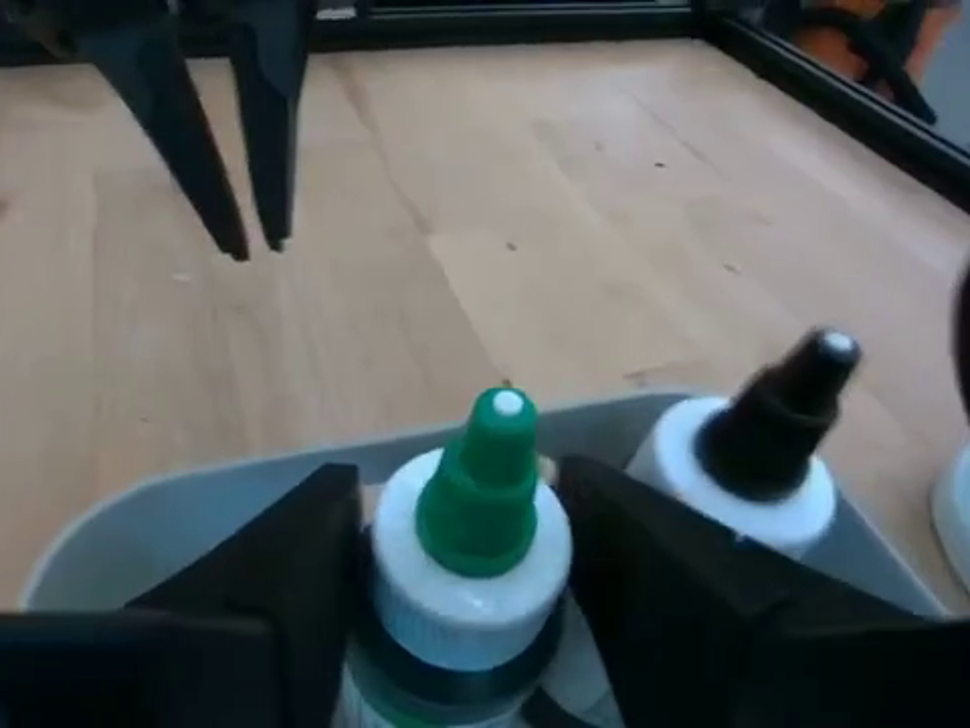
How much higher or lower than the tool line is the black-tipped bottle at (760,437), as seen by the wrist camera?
up: 1.5 cm
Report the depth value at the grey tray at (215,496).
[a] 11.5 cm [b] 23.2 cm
a
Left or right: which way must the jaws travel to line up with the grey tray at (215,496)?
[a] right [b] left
b
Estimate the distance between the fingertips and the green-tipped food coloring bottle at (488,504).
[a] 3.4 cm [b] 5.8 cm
a
